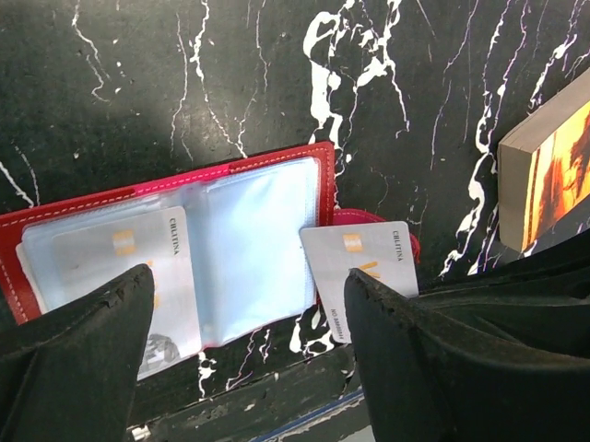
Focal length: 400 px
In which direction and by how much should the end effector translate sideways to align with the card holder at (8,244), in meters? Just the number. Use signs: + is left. 0.092
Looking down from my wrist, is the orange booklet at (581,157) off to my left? No
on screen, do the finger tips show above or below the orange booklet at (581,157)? Below
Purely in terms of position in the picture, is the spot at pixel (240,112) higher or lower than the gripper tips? Higher
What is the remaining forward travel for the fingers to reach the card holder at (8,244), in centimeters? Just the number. 0.9
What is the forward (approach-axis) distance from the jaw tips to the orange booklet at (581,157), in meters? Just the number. 0.148
